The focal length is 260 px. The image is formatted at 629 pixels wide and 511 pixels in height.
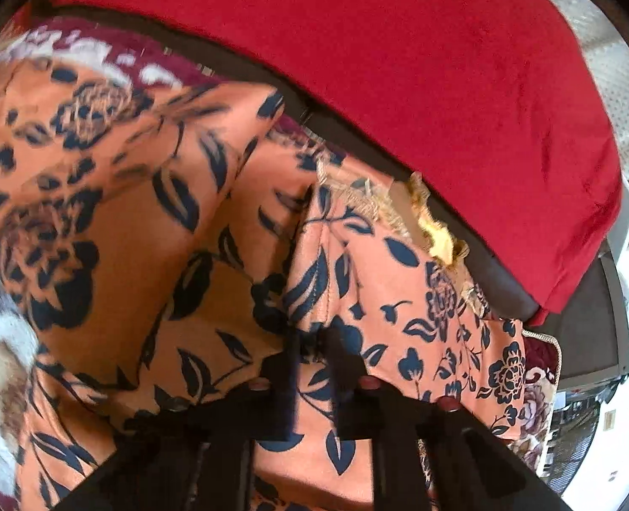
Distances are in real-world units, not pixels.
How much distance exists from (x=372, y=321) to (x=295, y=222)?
0.073 metres

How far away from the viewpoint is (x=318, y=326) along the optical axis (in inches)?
4.61

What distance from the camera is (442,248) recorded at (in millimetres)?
251

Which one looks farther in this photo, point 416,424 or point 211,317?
point 211,317

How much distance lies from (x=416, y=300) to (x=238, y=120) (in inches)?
6.31

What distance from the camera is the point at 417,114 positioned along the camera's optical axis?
272 millimetres

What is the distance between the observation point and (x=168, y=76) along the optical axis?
6.06 inches

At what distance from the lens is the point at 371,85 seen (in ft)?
0.832

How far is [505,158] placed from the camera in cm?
29.8

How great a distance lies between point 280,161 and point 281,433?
0.158 m

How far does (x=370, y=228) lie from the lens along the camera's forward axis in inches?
6.69

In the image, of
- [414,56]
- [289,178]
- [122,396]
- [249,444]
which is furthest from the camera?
[414,56]

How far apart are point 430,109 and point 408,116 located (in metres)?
0.035

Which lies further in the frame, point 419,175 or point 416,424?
point 419,175

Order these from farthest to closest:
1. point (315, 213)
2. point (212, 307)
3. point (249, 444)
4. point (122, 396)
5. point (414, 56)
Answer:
1. point (414, 56)
2. point (315, 213)
3. point (212, 307)
4. point (122, 396)
5. point (249, 444)

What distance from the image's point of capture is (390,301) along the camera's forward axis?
0.159 metres

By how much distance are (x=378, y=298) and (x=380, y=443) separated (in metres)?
0.106

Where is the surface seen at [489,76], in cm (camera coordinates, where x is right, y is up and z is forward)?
(24.5, 25.4, 23.6)

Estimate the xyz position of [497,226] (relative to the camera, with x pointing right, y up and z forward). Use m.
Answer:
(0.302, 0.051, 0.352)

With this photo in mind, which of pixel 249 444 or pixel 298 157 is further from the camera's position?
pixel 298 157

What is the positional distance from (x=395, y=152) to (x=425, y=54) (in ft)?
0.480

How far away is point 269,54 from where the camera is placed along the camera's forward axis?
0.227m

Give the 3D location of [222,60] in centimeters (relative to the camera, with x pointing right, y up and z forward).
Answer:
(-10.3, 22.5, 22.2)
